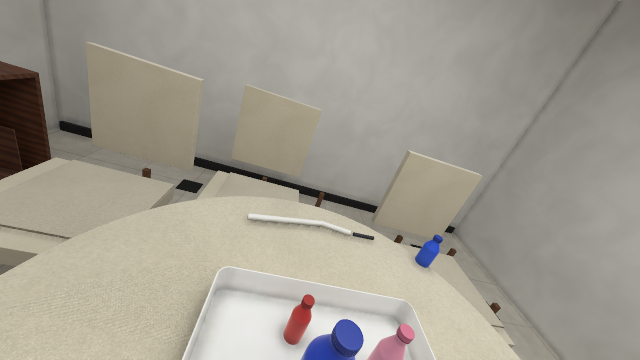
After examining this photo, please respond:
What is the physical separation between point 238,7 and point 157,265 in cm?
217.2

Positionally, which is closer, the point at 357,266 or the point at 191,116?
the point at 357,266

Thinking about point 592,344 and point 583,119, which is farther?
point 583,119

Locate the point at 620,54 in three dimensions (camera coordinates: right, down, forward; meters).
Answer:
(2.540, -1.061, 2.048)

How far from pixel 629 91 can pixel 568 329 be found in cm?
194.5

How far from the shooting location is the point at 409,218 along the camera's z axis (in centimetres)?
168.7

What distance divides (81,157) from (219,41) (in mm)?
1558

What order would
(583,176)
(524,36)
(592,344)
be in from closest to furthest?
(592,344) → (583,176) → (524,36)

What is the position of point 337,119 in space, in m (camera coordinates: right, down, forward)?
(0.180, -0.623, 2.494)

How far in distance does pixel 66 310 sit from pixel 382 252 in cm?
96.9

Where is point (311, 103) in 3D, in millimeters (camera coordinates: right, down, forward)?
(-84, -760, 2407)

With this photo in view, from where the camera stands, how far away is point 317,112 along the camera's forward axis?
67.41 inches

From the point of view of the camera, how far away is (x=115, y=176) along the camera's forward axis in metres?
1.219

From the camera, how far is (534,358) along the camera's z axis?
1813mm

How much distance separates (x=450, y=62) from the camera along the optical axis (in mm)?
2310

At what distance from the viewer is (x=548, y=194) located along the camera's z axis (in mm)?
2285

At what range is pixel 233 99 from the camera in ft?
7.702

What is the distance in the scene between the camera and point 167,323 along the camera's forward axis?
21.51 inches

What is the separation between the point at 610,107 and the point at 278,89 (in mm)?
2847

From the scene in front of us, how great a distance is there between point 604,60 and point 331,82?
241.8cm

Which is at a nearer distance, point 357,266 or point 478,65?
point 357,266

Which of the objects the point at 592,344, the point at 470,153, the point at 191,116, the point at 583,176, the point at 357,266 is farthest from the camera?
the point at 470,153

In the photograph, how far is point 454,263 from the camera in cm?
156.3
